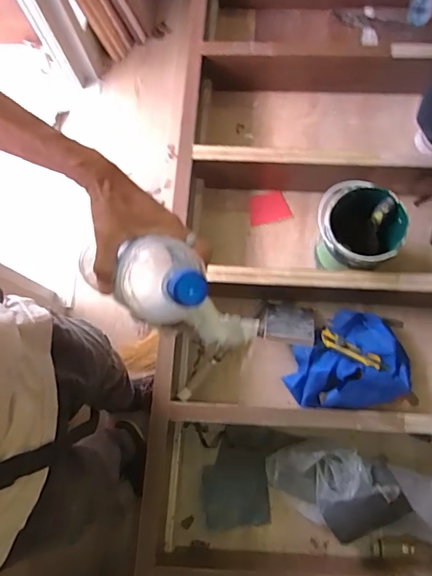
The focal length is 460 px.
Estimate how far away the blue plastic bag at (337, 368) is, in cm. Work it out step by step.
Edges: (281, 378), (411, 377)
Real size ≈ 29.7 cm
Apparent size = √((411 − 281)² + (378 − 377)²) = 130 px
Depth = focal length × real size / apparent size = 460 × 29.7 / 130 = 105.1 cm
